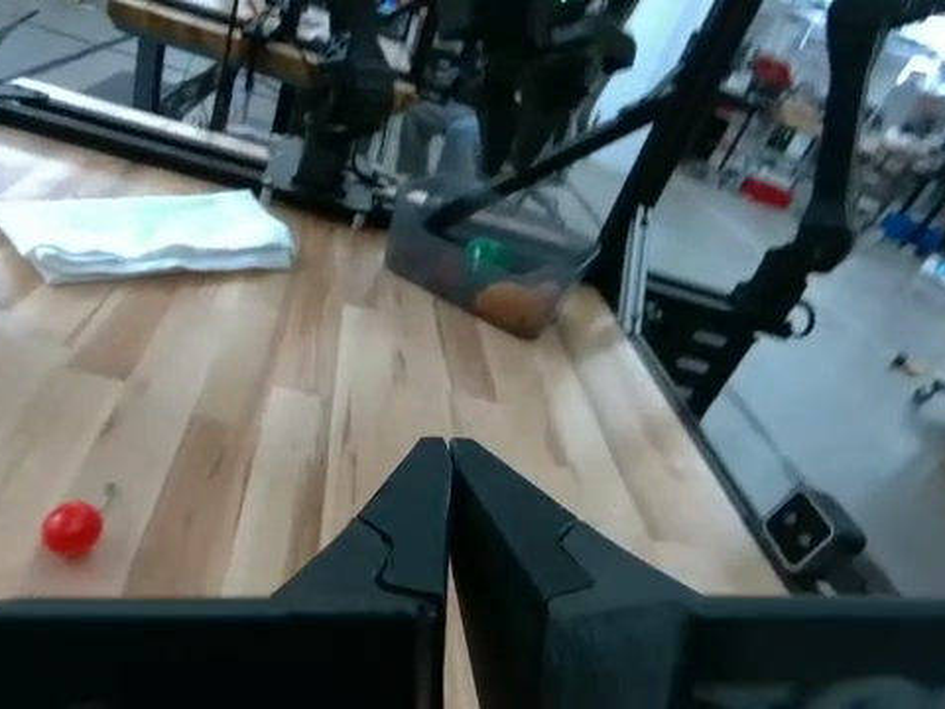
[request] What is the depth gap between the gripper fingertips and the red cherry @ <73, 520>, along the approach direction only? A rough figure will do. Don't use digits.
[reply] One hundred forty-eight millimetres
[request] Along the tool's up/down axis, how far is the red cherry @ <73, 520> from the gripper's pointing line? A rough figure will do. Don't use digits.
[reply] One hundred eleven millimetres down
[request] Where does the red cherry @ <73, 520> sit laterally compared with the fingertips? A rough figure will do. Don't use digits.
[reply] One hundred fifty-eight millimetres left
